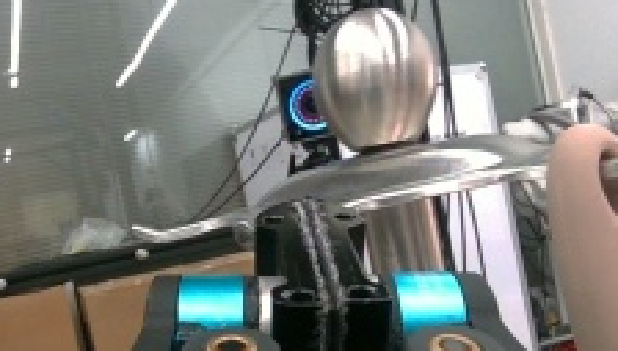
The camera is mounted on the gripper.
[request] How far is point 139,70 from me, looking through this camera?
[reply] 275 centimetres
[request] What is the depth value of point 31,211?
[reply] 247 centimetres
[request] Depth comparison between point 64,50 and point 119,305: which is farther?
[reply] point 64,50
[request] What's the z-distance of point 18,133 from the camera?
[reply] 249 centimetres
[request] Judge whether point 97,95 lies more than 350 centimetres away from the camera. True or false?
[reply] false
[request] Can you tell how far point 50,48 is from the camera?
[reply] 259 centimetres
